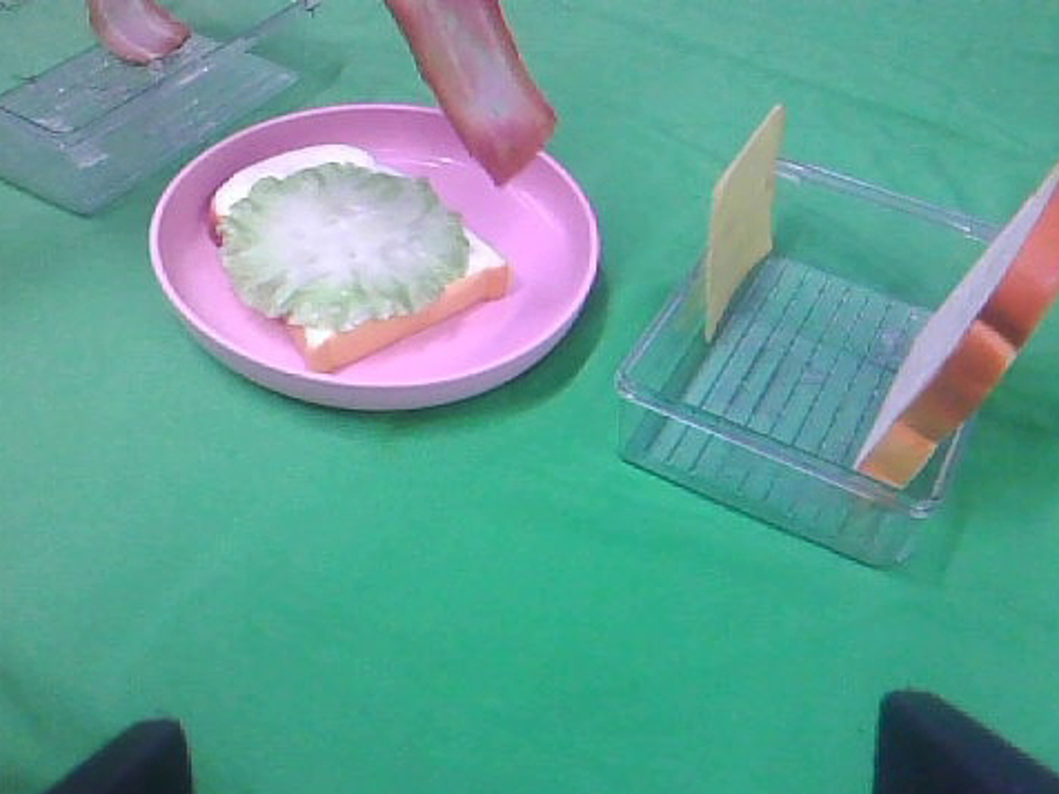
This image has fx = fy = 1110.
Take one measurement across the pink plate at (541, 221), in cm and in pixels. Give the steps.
True size ~ 19.9 cm
Edges: (152, 256), (597, 256)
Apparent size = 597 - 152 = 445 px
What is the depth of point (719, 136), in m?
0.65
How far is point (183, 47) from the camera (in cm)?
65.2
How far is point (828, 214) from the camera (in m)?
0.59
